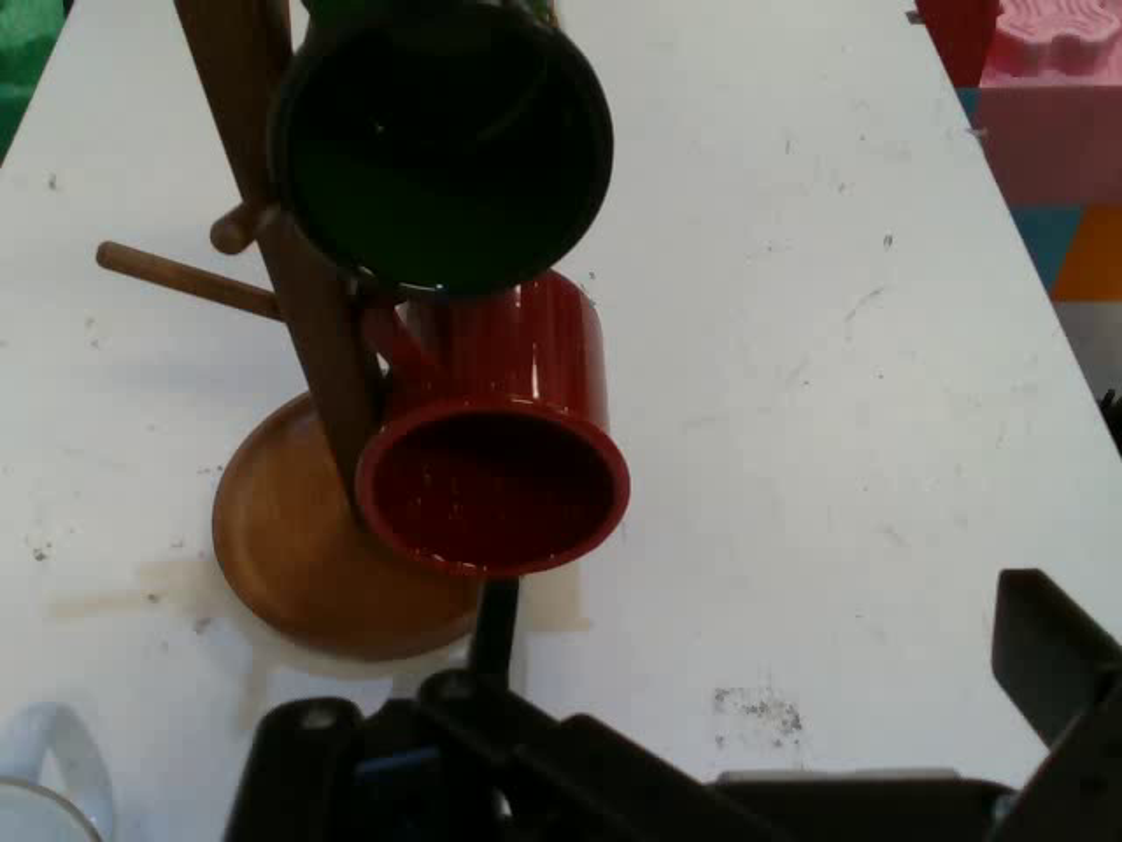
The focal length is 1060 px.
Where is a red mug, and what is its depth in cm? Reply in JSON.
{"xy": [493, 472], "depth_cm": 44.8}
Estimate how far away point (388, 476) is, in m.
0.411
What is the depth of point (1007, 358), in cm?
52.5
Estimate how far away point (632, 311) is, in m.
0.562
